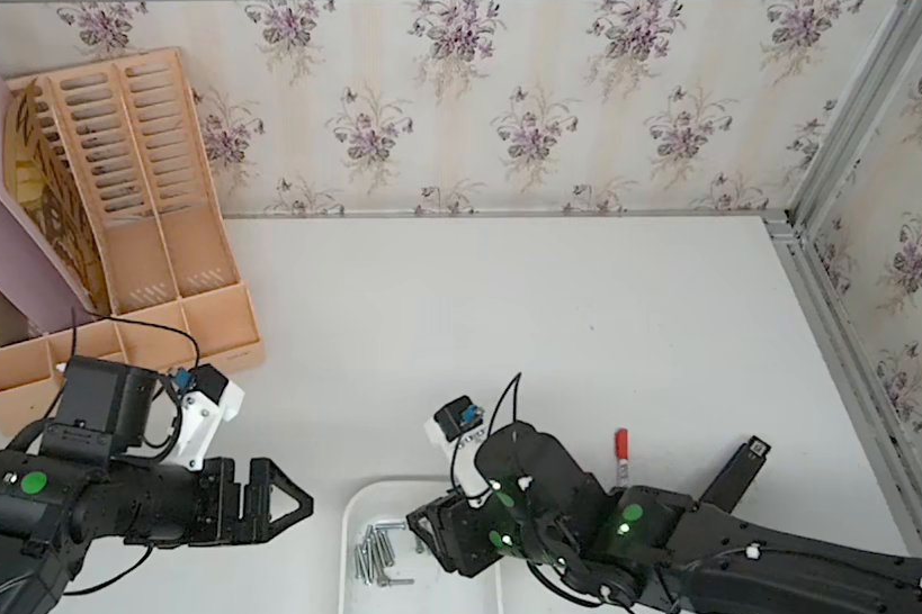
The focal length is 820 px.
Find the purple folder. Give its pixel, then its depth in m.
(0, 247), 0.849 m
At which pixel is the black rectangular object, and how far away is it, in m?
(737, 472), 0.975 m
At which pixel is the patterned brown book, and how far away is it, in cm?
(43, 184), 99.4 cm
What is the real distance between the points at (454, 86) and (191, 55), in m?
0.350
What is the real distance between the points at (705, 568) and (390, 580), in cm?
41.2
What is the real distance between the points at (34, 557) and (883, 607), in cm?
49.1
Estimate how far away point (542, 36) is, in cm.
106.9
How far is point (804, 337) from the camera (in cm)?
110.5
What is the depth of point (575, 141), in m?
1.178
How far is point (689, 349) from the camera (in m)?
1.090
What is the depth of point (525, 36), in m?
1.064
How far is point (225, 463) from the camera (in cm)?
64.4
